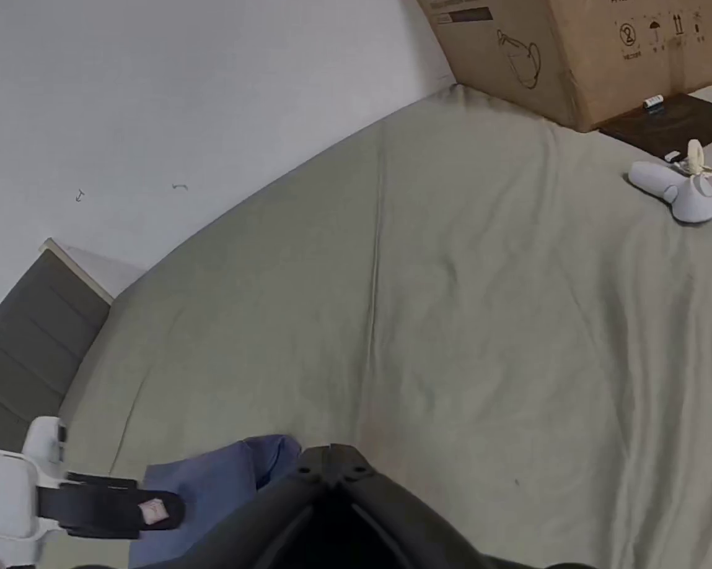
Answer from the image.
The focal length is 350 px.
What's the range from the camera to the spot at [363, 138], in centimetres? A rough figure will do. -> The camera is 93 centimetres from the spot at [363, 138].
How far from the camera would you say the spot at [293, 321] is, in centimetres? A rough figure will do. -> Close to 49 centimetres.
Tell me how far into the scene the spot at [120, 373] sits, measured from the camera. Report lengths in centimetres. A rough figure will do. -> Depth: 69 centimetres.
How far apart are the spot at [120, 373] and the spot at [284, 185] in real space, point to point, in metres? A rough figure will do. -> Somewhere around 0.67 metres.
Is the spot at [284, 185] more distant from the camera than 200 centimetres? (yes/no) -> no
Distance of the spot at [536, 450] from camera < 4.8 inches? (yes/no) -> no
